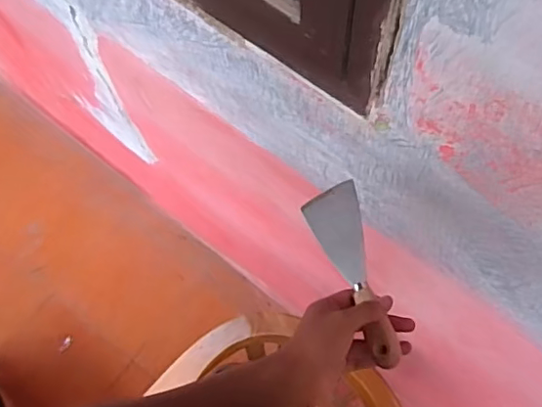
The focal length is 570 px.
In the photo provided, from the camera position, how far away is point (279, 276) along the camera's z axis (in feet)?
6.374

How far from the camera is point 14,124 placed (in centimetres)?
227.0

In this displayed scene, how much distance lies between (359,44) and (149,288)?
163.1 centimetres

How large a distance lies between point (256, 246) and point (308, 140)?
1122 mm

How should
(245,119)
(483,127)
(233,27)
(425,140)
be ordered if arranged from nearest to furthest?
(483,127), (425,140), (233,27), (245,119)

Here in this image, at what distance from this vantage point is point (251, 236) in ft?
6.236

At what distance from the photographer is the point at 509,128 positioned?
1.703 ft

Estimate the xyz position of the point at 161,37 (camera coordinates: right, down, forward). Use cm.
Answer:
(-17.5, -26.5, 91.5)

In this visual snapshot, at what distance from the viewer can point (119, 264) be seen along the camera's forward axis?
2074 millimetres

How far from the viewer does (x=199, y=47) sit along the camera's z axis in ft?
2.780

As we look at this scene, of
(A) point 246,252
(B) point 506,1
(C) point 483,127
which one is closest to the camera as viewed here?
(B) point 506,1

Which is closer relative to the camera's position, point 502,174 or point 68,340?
point 502,174

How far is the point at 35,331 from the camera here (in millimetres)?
2023

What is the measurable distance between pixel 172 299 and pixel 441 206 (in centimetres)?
147.7

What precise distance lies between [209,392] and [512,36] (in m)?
0.381

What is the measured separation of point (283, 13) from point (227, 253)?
4.755ft

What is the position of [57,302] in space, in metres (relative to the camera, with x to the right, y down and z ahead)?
(-0.755, 0.350, 2.030)

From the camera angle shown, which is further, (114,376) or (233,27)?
(114,376)

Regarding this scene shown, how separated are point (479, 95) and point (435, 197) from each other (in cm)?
22.0

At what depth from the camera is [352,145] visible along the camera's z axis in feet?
2.494

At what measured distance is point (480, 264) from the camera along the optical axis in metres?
0.771

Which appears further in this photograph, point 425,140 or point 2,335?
point 2,335

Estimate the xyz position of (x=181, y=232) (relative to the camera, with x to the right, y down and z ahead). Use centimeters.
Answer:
(-32.3, 10.4, 206.0)
